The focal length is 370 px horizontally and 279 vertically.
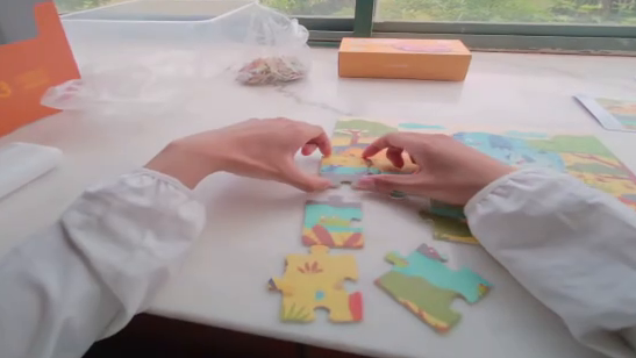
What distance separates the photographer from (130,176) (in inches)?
10.87

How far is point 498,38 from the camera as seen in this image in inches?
29.54

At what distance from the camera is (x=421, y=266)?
30.8cm

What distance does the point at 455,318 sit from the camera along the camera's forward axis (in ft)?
0.91

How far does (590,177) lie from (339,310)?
0.30 m

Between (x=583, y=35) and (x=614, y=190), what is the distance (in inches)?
24.25

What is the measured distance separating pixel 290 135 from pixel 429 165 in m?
0.13

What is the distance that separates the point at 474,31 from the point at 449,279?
73.8 centimetres

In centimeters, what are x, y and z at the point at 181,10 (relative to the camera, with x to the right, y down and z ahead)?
(-26.2, -41.8, 61.0)

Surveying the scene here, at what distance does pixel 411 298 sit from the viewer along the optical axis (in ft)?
0.94

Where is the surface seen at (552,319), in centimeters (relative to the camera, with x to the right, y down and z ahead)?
(14.7, 11.1, 27.8)

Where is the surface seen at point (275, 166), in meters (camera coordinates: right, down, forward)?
(-0.039, -0.016, 0.338)

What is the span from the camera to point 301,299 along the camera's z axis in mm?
286

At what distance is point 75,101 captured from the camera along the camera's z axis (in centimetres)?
44.0

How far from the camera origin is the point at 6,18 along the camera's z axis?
450 millimetres

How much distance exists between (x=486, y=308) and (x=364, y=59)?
1.613ft

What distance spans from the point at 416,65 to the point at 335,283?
1.609 feet

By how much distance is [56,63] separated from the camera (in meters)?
0.48
